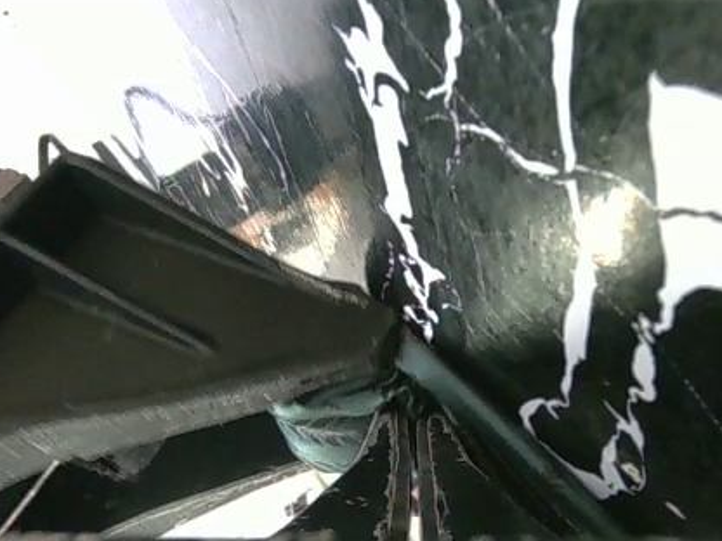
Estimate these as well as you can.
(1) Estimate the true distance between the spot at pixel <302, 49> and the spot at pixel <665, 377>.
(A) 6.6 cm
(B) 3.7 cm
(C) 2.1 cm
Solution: (A) 6.6 cm
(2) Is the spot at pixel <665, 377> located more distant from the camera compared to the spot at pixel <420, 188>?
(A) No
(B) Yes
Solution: (A) No
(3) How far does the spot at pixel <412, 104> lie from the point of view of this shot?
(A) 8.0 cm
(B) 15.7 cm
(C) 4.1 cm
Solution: (A) 8.0 cm
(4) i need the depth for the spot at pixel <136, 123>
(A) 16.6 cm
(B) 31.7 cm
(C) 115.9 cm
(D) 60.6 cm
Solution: (B) 31.7 cm
